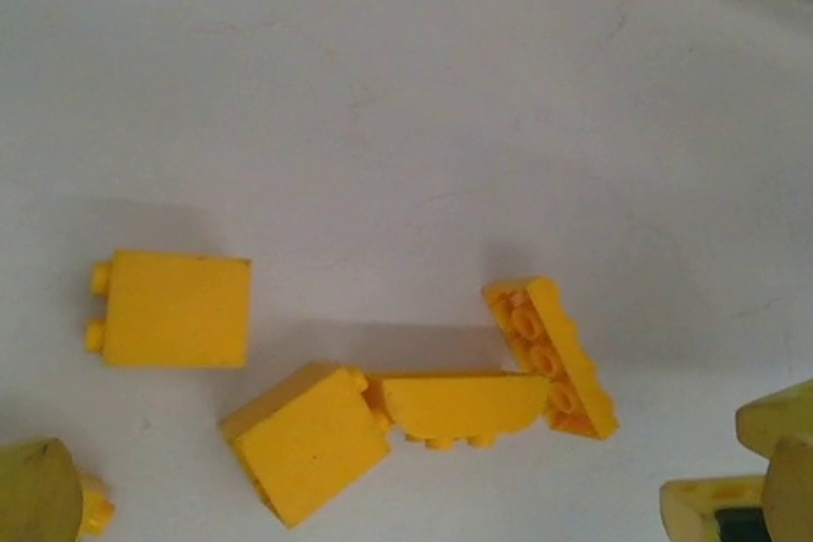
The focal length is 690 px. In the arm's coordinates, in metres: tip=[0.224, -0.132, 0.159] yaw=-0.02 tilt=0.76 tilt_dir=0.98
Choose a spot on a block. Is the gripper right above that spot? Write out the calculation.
Block: at (180, 306)
Going straight down, the gripper lands at: (216, 399)
Gap right in the image ≈ -0.017 m
Gap up in the image ≈ 0.028 m
Image right, in the arm's axes = (cos(yaw), sin(yaw)) = (cos(-0.02), sin(-0.02)) = (1.000, -0.020)
Image up, in the arm's axes = (-sin(yaw), cos(yaw)) = (0.020, 1.000)
Move = gap right · image right + gap up · image up = -0.017 · (1.000, -0.020) + 0.028 · (0.020, 1.000) = (-0.016, 0.028) m
New position = tip + move = (0.224, -0.132) + (-0.016, 0.028) = (0.208, -0.104) m
Length of the move = √((-0.016)² + 0.028²) = 0.032 m
Lined up (within 0.02 m)? 0.032 ≥ 0.02, so no
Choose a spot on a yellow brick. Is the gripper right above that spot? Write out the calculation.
Yellow brick: at (541, 336)
Going straight down, the gripper lands at: (216, 399)
Gap right in the image ≈ 0.115 m
Gap up in the image ≈ 0.018 m
Image right, in the arm's axes = (cos(yaw), sin(yaw)) = (cos(-0.02), sin(-0.02)) = (1.000, -0.020)
Image up, in the arm's axes = (-sin(yaw), cos(yaw)) = (0.020, 1.000)
Move = gap right · image right + gap up · image up = 0.115 · (1.000, -0.020) + 0.018 · (0.020, 1.000) = (0.115, 0.016) m
New position = tip + move = (0.224, -0.132) + (0.115, 0.016) = (0.339, -0.116) m
Length of the move = √(0.115² + 0.016²) = 0.116 m
Lined up (within 0.02 m)? 0.116 ≥ 0.02, so no
